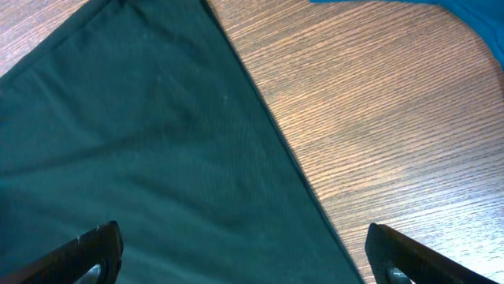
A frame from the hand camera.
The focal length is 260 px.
For a straight-on approach to the blue cloth near (485,14), shift the end effector 16.6 cm right and 7.8 cm up.
